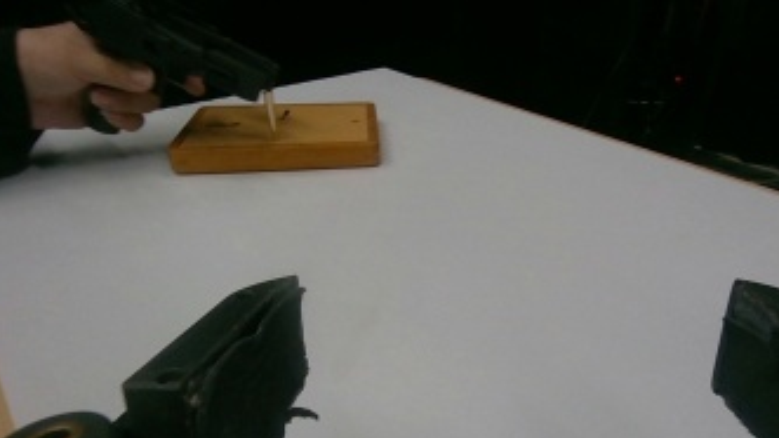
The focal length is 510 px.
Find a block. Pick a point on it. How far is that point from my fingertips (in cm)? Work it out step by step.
Where the fingertips would meet: pixel (498, 312), depth ≈ 11.2 cm
Block: pixel (325, 137), depth ≈ 44.0 cm
Ahead = object depth − fingertip depth = 44.0 − 11.2 = 32.8 cm
Right of the fingertips ≈ -12.2 cm
Down from the fingertips ≈ -13.1 cm
Straight-line distance = √(ahead² + right² + down²) = √(32.8² + (-12.2)² + (-13.1)²) = 37.4 cm
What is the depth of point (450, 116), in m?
0.564
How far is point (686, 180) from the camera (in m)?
0.450
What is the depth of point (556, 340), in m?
0.272
